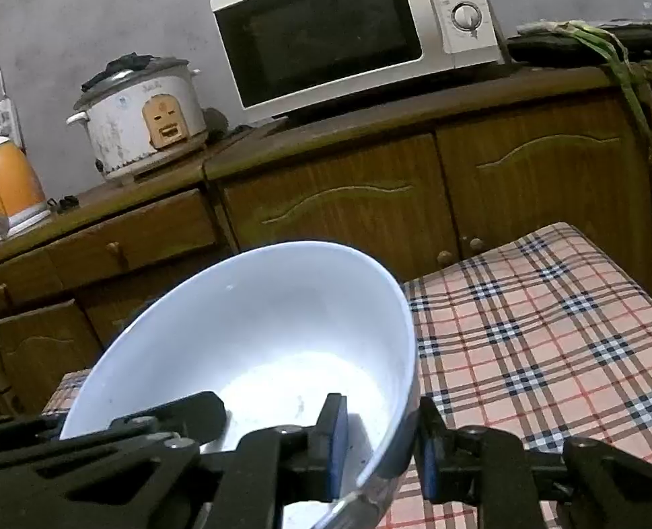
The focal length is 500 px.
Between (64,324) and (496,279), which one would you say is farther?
(64,324)

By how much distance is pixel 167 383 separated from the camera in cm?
17.9

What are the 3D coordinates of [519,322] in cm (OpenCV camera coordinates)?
(23.6, 7.1, 57.8)

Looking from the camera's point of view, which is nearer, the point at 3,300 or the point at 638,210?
the point at 638,210

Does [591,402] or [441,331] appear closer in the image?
[591,402]

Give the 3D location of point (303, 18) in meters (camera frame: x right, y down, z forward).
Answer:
(-0.045, -0.424, 0.794)

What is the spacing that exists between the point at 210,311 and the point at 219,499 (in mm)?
124

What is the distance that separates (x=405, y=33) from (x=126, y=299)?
2.393ft

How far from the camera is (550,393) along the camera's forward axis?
45.1 centimetres

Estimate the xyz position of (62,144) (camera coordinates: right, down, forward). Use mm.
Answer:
(-808, -370, 1352)

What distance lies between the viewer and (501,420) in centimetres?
44.7

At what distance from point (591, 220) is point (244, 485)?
868 millimetres

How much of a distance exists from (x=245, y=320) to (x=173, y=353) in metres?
0.031

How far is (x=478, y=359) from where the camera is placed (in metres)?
0.543

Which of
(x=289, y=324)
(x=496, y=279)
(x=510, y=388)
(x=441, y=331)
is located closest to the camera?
(x=289, y=324)

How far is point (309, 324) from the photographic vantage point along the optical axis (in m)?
0.179

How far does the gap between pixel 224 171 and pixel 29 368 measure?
73.2 centimetres

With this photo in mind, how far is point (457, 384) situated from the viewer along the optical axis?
0.521 metres

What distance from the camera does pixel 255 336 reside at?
18.6 centimetres

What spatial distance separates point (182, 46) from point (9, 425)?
127.9 cm

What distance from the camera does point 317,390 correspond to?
171 mm

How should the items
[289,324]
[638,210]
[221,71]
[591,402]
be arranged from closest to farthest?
1. [289,324]
2. [591,402]
3. [638,210]
4. [221,71]

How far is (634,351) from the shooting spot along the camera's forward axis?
44.7 centimetres
